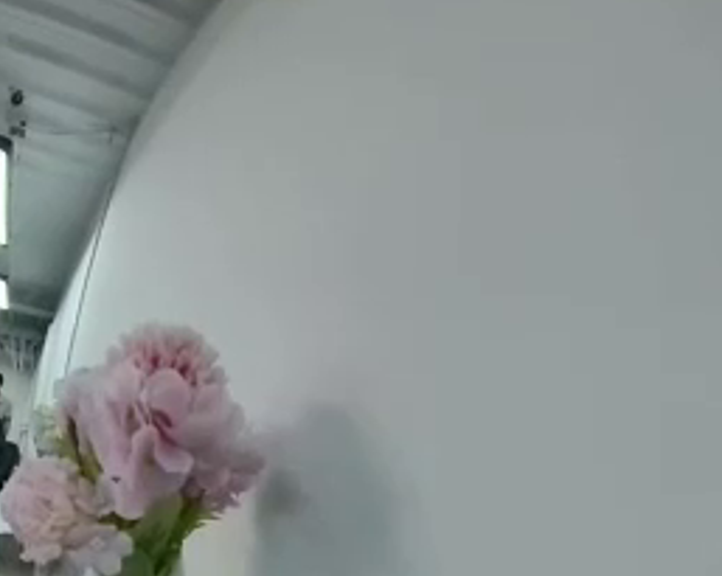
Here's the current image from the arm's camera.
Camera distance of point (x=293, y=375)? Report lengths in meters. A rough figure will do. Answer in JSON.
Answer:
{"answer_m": 0.29}
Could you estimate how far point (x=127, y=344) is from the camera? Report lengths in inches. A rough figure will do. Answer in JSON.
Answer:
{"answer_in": 7}
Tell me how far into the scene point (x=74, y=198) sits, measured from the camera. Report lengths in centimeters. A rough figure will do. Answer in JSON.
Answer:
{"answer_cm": 229}
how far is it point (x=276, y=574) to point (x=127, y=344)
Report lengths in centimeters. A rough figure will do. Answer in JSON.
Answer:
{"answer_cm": 17}
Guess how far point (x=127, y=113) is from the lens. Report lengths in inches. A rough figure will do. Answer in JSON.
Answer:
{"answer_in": 69}
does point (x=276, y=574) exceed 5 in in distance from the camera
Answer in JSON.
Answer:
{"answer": true}
